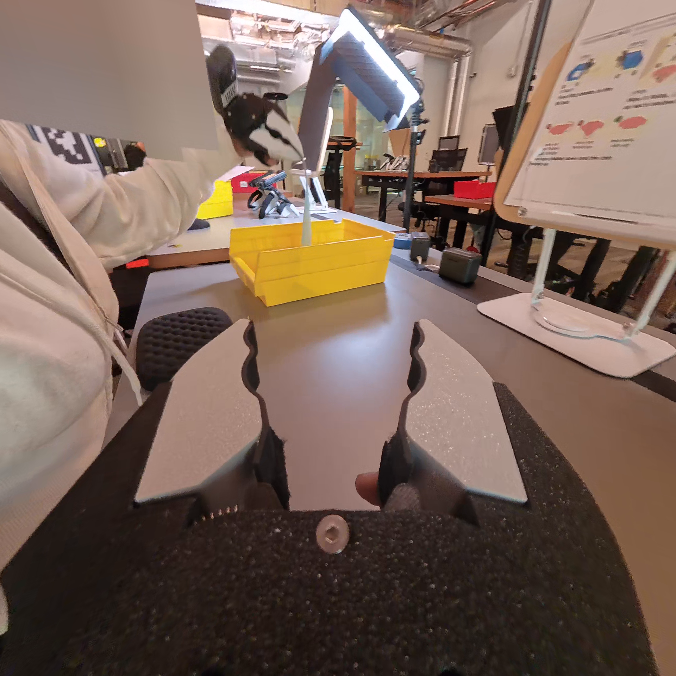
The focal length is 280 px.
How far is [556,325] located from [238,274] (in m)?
0.581

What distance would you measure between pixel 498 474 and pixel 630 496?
0.896 feet

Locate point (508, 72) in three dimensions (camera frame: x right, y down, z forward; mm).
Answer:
(2543, -3968, 4237)

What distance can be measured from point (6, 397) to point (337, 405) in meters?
0.248

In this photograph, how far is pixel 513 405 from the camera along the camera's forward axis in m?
0.082

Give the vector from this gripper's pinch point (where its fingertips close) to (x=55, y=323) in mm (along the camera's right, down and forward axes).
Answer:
(-214, -3, 72)

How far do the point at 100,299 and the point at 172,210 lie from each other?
245 mm

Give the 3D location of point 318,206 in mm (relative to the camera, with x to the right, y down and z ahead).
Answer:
(-95, -630, 1358)

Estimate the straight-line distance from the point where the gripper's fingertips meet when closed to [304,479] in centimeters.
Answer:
16.0

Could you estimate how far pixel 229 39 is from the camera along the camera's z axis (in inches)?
184.15

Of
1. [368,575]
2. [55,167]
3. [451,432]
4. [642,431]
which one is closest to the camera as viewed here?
[368,575]

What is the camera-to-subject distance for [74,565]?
4.9cm

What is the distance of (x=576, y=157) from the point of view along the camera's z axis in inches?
14.95

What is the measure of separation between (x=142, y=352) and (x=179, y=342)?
4.4 centimetres

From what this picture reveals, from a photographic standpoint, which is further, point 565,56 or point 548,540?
point 565,56

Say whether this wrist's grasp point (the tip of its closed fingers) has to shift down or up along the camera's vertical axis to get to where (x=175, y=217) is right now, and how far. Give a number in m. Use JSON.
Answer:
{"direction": "up", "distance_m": 0.203}

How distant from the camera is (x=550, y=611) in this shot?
0.042m

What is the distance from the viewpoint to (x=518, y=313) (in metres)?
0.489

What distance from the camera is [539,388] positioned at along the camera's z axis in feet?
1.098

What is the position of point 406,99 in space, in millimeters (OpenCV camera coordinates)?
(193, -676, 805)

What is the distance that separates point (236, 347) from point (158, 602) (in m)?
0.071

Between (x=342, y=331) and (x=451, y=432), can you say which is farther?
(x=342, y=331)

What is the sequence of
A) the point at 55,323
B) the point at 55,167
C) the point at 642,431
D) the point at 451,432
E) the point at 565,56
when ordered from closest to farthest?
the point at 451,432 < the point at 55,323 < the point at 642,431 < the point at 55,167 < the point at 565,56

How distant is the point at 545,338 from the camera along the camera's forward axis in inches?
16.50

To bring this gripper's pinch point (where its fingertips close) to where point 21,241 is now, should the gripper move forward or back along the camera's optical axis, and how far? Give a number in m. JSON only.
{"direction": "forward", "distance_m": 0.088}

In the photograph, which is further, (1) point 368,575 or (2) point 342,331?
(2) point 342,331

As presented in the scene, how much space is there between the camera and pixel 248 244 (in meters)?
0.629
